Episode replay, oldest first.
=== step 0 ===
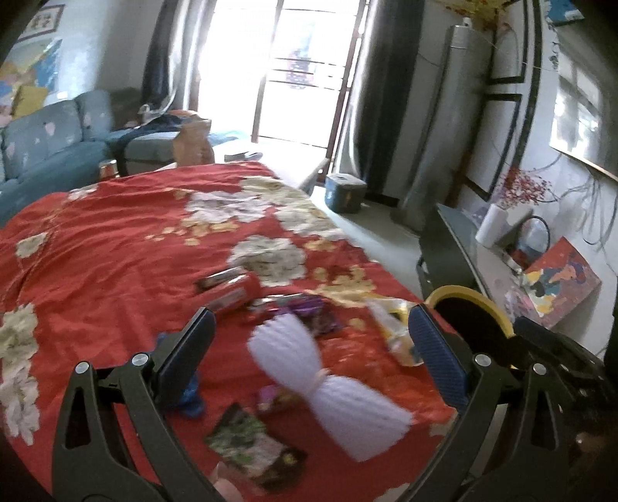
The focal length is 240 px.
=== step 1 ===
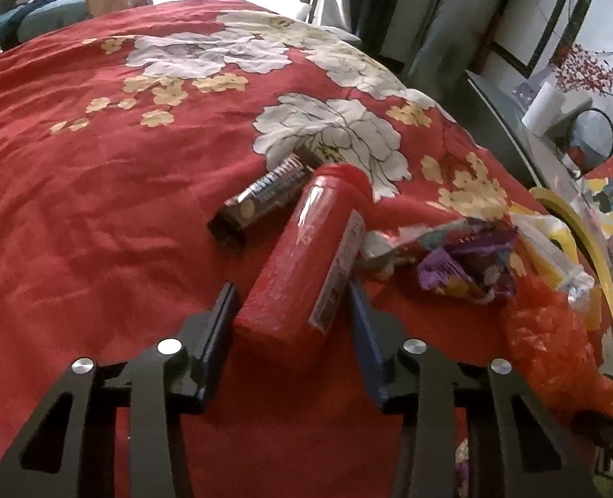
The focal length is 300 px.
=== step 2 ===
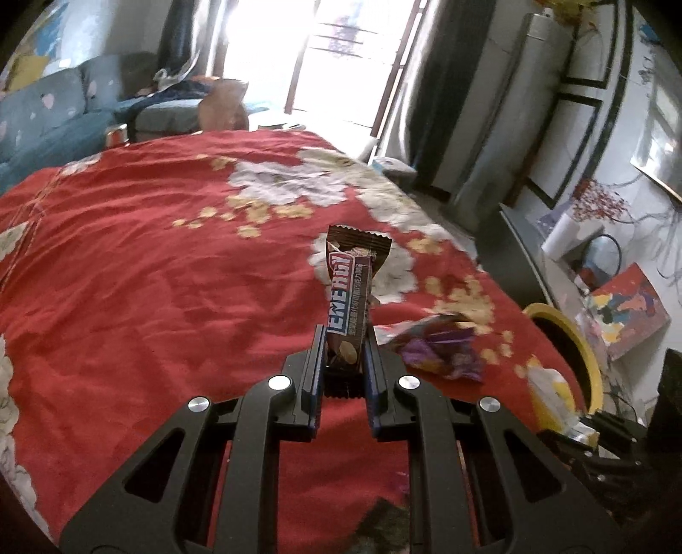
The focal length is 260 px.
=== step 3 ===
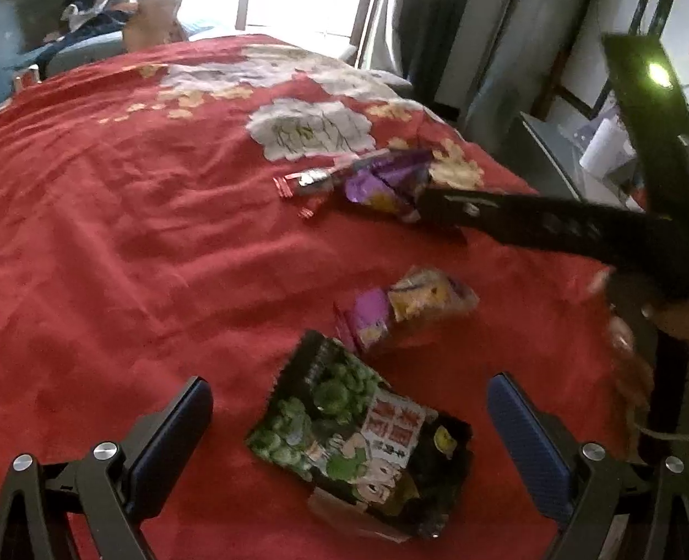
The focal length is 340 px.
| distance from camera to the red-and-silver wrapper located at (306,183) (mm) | 199 |
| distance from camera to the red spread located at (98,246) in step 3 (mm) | 146 |
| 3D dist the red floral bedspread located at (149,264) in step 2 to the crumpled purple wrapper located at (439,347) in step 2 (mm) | 239 |
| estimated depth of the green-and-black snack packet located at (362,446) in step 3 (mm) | 108 |
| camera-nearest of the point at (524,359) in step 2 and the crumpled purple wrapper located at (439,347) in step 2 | crumpled purple wrapper located at (439,347) in step 2 |
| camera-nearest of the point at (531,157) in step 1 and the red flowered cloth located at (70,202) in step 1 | red flowered cloth located at (70,202) in step 1 |
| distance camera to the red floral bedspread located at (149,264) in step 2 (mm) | 178 |
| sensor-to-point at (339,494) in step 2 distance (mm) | 107 |
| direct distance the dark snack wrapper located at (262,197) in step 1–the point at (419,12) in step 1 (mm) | 2025 |
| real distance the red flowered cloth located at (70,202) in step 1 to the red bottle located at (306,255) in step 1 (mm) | 120 |
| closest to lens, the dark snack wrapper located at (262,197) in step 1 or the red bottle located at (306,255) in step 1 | red bottle |
